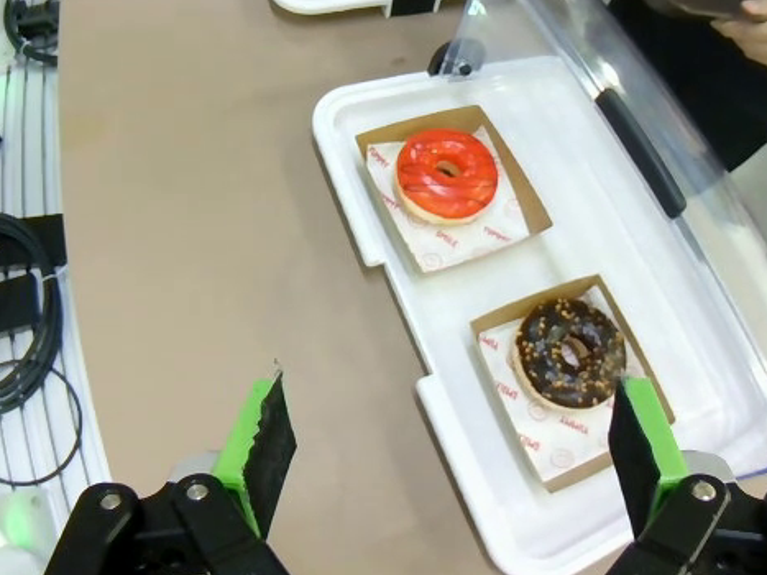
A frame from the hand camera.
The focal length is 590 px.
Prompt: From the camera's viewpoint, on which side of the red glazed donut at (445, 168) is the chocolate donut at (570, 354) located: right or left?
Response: right

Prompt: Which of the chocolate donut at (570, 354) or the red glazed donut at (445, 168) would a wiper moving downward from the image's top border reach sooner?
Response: the red glazed donut

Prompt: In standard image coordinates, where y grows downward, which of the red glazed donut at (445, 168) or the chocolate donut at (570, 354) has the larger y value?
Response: the chocolate donut

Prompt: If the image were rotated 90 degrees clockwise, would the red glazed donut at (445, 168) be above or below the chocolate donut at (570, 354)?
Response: above

